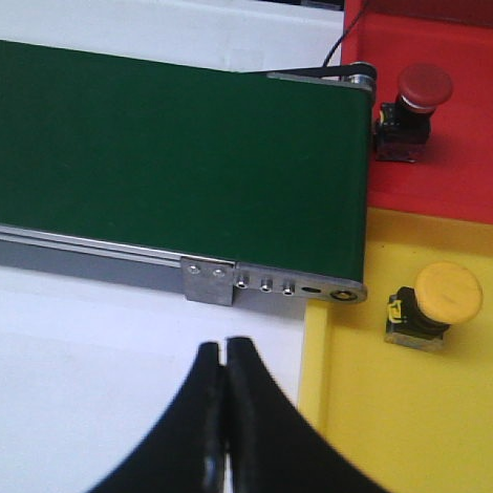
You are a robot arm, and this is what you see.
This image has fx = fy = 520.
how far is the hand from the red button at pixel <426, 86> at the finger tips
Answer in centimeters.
31.5 cm
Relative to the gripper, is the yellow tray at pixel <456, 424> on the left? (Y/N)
N
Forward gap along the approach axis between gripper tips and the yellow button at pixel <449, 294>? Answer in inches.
6.7 in
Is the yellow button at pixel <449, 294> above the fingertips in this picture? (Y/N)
Y
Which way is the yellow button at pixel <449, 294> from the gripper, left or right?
right
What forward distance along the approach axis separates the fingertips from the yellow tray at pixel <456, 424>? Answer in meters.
0.175 m
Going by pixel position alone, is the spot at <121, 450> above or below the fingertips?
below
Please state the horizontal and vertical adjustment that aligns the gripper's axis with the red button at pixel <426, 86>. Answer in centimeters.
right: 13.8 cm and up: 4.4 cm
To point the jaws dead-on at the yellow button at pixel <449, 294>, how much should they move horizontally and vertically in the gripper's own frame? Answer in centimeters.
right: 12.6 cm and down: 6.2 cm
